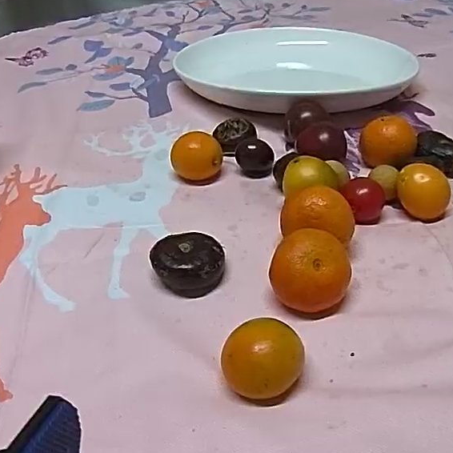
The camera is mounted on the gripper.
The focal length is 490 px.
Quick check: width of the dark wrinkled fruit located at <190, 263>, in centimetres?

Roughly 4 centimetres.

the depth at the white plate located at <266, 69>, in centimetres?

Looks like 53 centimetres.

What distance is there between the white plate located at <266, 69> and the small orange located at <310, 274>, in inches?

Close to 14 inches.

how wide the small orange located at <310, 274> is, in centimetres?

Approximately 4 centimetres.

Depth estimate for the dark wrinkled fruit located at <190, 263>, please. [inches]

Looks like 11 inches.

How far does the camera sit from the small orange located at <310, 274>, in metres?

Estimated at 0.25 metres.

